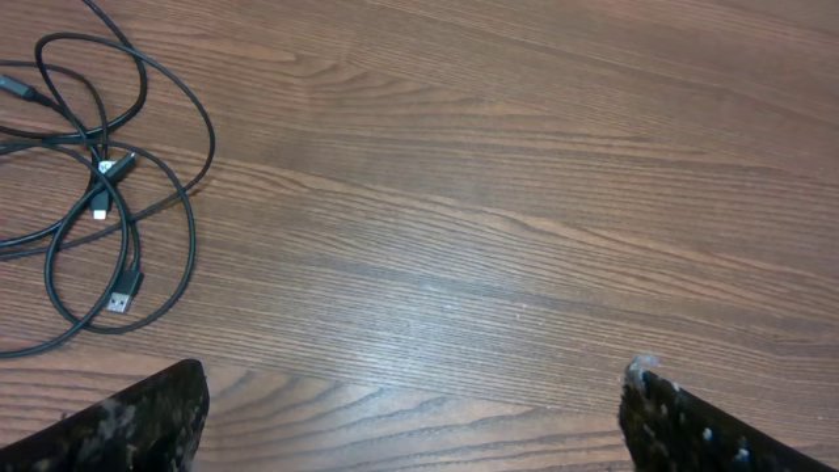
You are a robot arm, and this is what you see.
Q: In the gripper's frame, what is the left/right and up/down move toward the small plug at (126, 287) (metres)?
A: The gripper should go 0.208 meters to the left and 0.092 meters down.
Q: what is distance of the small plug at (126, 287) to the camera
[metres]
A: That's 0.299 meters.
